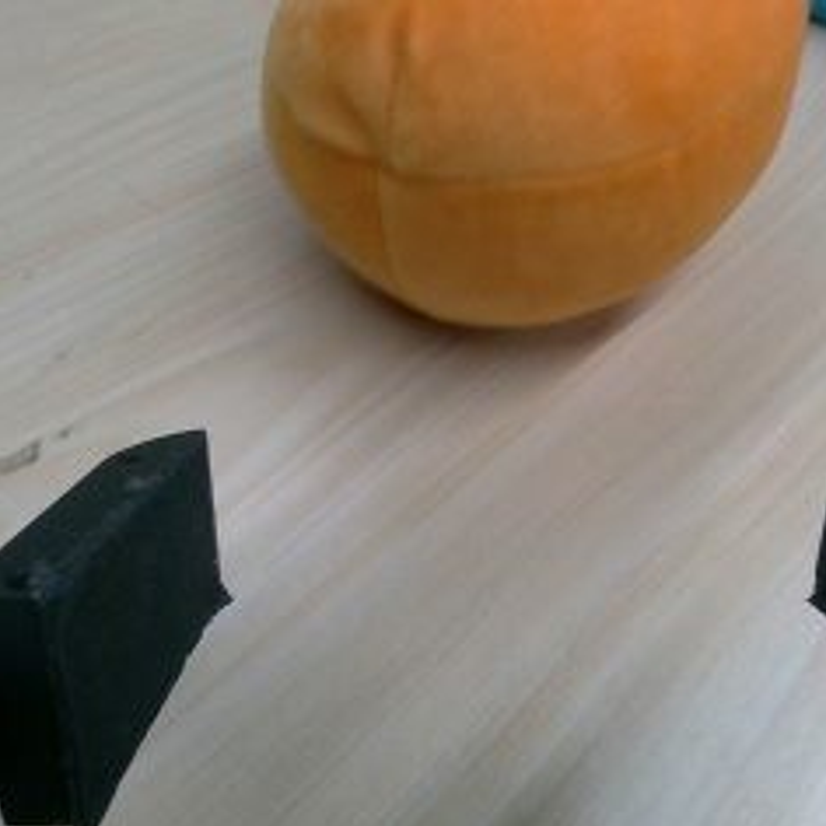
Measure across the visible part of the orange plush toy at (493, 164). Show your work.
Physical size ≈ 11.1 cm
Endpoints: (274, 164), (768, 164)
Size in the image = 768 - 274 = 494 px
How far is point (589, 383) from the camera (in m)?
0.204
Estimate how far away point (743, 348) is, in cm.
21.7
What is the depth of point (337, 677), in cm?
15.2
